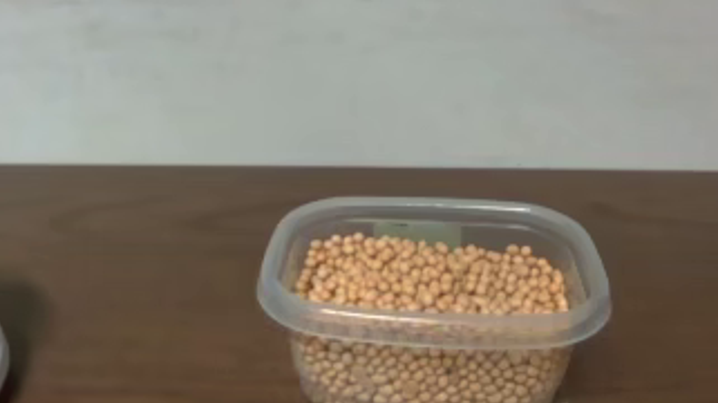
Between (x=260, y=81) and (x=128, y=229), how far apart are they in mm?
164

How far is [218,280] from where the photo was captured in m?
0.47

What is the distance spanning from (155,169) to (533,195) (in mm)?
319

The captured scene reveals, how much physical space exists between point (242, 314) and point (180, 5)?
0.899 ft

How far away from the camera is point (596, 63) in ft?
1.93

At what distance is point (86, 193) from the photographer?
0.59m

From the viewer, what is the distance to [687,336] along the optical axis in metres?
0.41

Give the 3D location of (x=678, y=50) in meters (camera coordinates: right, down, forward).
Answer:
(0.247, -0.115, 0.581)

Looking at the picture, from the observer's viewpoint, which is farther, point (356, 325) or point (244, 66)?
point (244, 66)

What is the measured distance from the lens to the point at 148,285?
45.9cm

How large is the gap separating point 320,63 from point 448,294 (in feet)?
0.97

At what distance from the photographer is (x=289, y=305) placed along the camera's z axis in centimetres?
31.3

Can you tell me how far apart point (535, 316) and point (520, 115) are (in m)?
0.33

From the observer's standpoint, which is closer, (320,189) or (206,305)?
(206,305)

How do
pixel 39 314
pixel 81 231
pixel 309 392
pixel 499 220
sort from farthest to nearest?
pixel 81 231 → pixel 39 314 → pixel 499 220 → pixel 309 392

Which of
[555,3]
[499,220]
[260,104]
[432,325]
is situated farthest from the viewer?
[260,104]

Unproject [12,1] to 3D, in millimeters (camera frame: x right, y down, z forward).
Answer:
(-275, -158, 577)

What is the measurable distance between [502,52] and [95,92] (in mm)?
335

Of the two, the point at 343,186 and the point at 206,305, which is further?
the point at 343,186

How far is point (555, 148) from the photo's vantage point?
620 mm

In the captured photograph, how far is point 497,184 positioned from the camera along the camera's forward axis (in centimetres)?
59.8

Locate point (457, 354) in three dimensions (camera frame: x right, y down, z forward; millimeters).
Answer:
(43, 67, 313)

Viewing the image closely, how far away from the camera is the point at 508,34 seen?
57.9cm
